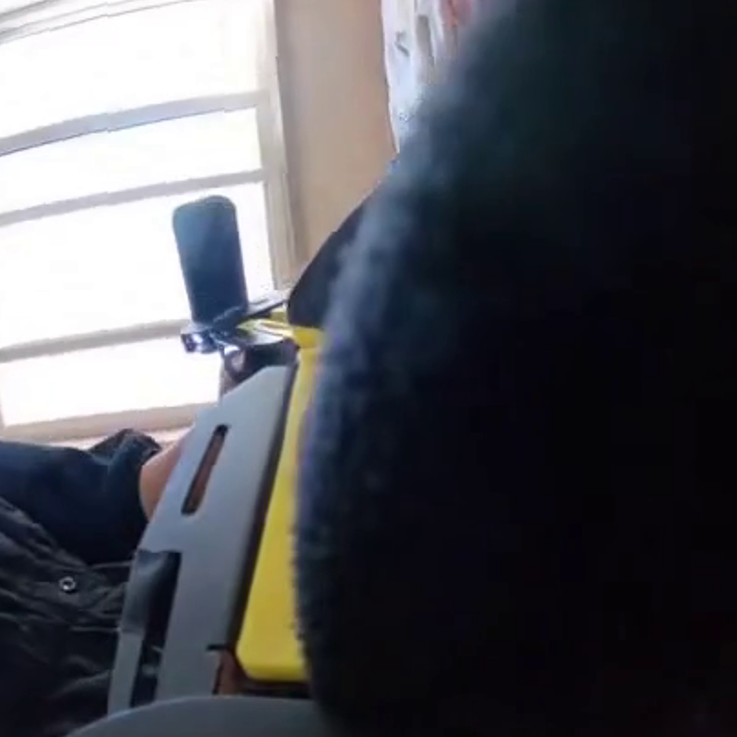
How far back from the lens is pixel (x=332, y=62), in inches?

Approximately 65.6 in.

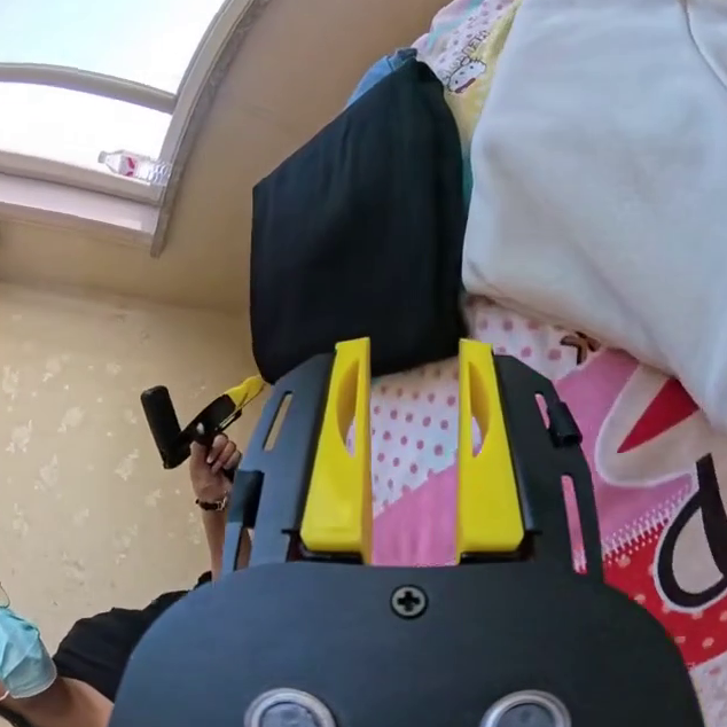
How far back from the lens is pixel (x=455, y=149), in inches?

Approximately 9.2 in.

